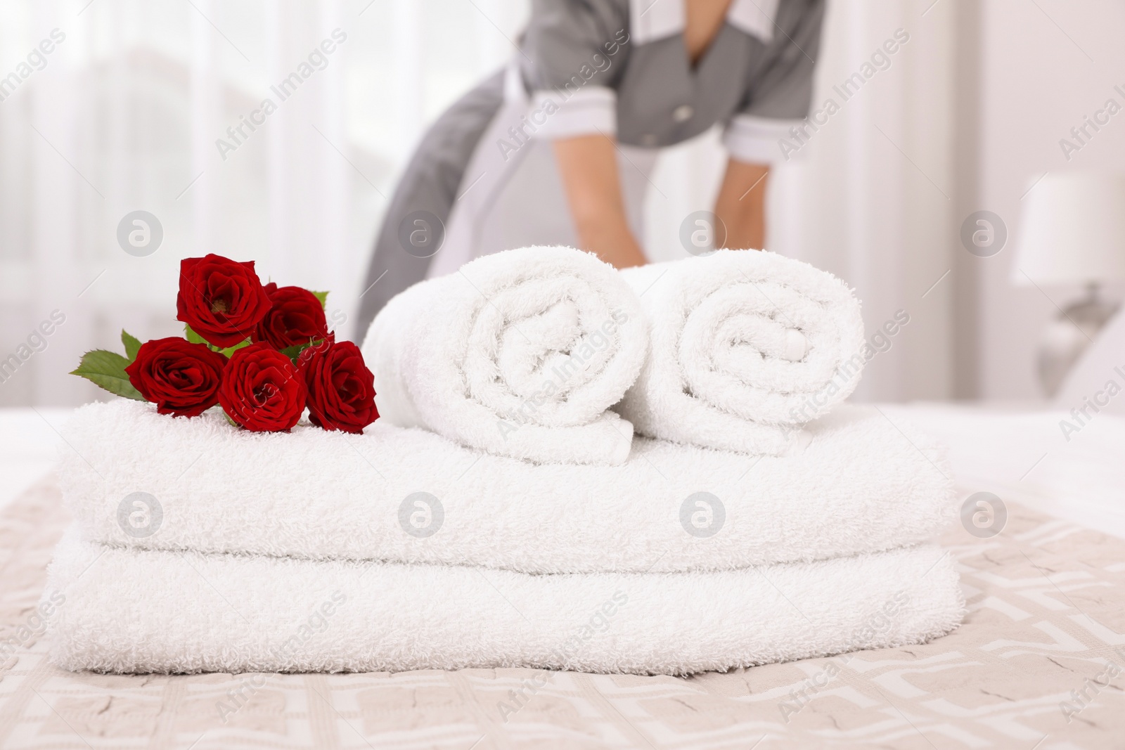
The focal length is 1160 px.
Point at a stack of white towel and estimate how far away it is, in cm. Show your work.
Location: (526, 490)
Endpoints: (61, 545), (939, 450)
Span in pixels = √((939 - 61)² + (545 - 450)²) = 883 px
True span ≈ 34.9 cm
Depth = focal length · true span / span in pixels = 1160 · 34.9 / 883 = 45.8 cm
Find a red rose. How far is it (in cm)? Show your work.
Location: (177, 376)
Endpoints: (129, 365), (217, 386)
Span in pixels = √((217 - 129)² + (386 - 365)²) = 90 px
True span ≈ 3.6 cm
Depth = focal length · true span / span in pixels = 1160 · 3.6 / 90 = 46.4 cm
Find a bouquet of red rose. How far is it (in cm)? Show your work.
Location: (243, 356)
Endpoints: (88, 352), (369, 372)
Span in pixels = √((369 - 88)² + (372 - 352)²) = 282 px
True span ≈ 11.6 cm
Depth = focal length · true span / span in pixels = 1160 · 11.6 / 282 = 47.7 cm
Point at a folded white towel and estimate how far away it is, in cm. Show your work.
Location: (476, 616)
Endpoints: (58, 616), (962, 609)
Span in pixels = √((962 - 58)² + (616 - 609)²) = 904 px
True span ≈ 34.9 cm
Depth = focal length · true span / span in pixels = 1160 · 34.9 / 904 = 44.8 cm
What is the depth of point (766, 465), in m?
0.468
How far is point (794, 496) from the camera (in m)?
0.461
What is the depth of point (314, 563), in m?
0.449
